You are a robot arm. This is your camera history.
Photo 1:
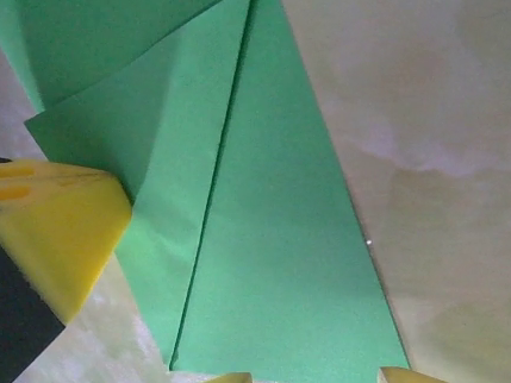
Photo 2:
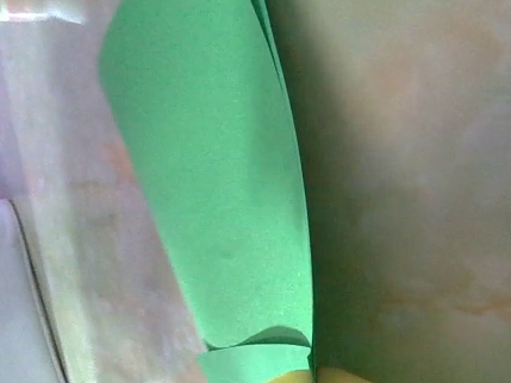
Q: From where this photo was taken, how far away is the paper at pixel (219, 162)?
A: 13.0 cm
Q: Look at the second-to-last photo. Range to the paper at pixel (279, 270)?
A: 11.7 cm
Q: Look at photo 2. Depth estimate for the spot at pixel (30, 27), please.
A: 27.7 cm
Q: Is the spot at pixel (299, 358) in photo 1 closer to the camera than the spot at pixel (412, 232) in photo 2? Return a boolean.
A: False
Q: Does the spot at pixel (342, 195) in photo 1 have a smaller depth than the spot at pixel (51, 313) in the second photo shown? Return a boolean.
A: True
